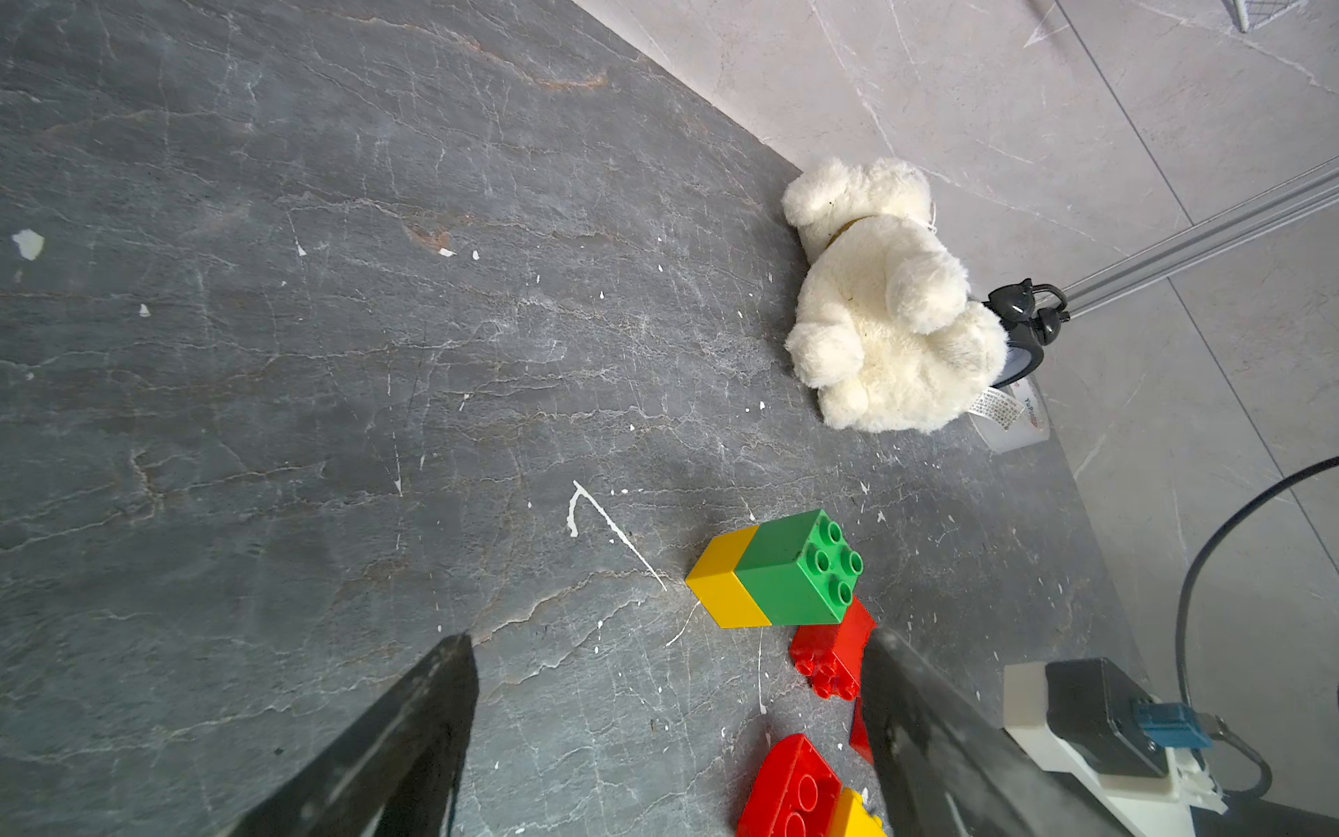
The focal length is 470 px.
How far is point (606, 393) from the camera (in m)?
0.263
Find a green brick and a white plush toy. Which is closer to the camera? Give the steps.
Green brick: pixel (802, 568), depth: about 19.2 cm
White plush toy: pixel (895, 347), depth: about 34.2 cm
Comparison: 19.2 < 34.2
Closer to the camera: green brick
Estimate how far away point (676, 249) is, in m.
0.344
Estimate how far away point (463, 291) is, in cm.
23.6
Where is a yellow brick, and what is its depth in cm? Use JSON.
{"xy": [722, 594], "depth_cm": 23.3}
